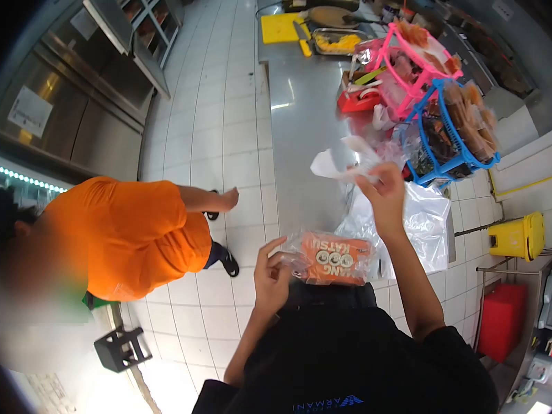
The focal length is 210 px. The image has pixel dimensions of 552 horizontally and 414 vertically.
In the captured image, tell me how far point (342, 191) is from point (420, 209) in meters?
0.297

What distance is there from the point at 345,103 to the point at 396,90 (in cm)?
24.1

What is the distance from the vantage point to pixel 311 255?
19.38 inches

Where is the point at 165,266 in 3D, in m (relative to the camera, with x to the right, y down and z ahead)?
(-0.341, 0.178, 0.564)

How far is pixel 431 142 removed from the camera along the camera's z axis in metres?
0.496

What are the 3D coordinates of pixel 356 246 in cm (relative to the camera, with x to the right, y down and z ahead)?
(19.9, 9.7, 49.2)

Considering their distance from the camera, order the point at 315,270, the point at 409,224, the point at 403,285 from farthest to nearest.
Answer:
the point at 409,224 → the point at 315,270 → the point at 403,285

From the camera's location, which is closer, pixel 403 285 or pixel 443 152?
pixel 403 285

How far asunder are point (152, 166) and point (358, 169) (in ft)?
6.442

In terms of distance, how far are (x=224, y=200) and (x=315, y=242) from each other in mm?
367

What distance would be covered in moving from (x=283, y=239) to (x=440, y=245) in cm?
62.2

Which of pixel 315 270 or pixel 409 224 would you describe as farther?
pixel 409 224

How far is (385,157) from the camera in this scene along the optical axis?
0.642 m

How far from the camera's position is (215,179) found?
5.526ft

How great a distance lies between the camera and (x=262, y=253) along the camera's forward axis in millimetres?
368

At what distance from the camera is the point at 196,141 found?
176.4 cm

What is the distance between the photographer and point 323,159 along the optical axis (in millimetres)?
445

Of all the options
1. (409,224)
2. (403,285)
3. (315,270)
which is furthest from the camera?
(409,224)

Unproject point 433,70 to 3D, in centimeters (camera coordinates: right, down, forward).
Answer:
(45.0, -41.1, 39.0)

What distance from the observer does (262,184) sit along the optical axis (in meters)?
1.638

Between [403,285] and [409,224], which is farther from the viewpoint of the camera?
[409,224]

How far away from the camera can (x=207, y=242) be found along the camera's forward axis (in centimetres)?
81.6

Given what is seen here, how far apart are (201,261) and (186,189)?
34.2 cm
